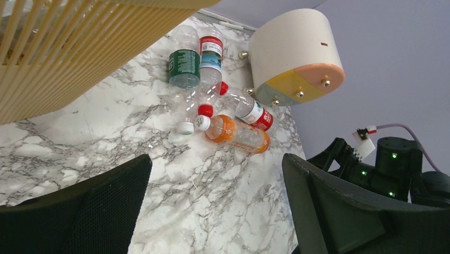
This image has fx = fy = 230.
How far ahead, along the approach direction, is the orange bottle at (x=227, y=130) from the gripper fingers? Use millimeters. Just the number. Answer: 229
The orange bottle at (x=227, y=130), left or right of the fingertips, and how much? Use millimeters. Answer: 10 to the right
